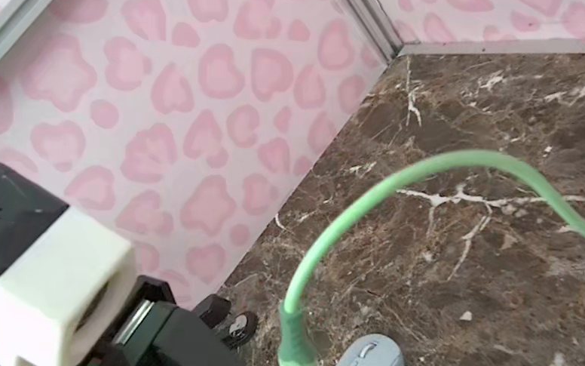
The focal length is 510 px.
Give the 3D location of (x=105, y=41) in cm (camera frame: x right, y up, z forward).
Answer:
(-24.2, 16.8, 67.7)

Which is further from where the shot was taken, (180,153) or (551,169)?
(180,153)

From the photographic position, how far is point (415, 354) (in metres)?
0.43

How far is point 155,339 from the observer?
192mm

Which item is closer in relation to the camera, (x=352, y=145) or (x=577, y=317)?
(x=577, y=317)

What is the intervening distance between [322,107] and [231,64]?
0.17 metres

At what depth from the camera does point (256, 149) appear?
0.80m

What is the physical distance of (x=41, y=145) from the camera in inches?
26.14

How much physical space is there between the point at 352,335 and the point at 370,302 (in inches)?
1.43

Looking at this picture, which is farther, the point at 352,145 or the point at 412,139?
the point at 352,145

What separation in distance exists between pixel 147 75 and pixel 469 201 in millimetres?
452

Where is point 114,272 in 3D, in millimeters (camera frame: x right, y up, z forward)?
(-46, -22, 129)

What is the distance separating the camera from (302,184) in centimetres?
74.5

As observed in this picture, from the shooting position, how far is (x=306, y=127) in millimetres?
831

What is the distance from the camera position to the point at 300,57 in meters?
0.80

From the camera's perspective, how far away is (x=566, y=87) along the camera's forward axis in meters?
0.52

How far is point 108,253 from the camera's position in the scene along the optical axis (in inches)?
5.13

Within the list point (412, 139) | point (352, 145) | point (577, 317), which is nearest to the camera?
point (577, 317)

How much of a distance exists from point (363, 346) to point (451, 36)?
47.6 cm

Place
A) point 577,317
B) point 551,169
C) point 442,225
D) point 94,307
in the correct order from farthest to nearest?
point 442,225
point 551,169
point 577,317
point 94,307

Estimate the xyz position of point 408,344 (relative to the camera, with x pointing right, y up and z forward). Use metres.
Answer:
(0.105, -0.138, 0.448)

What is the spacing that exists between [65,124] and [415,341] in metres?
0.51

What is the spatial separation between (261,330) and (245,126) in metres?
0.31
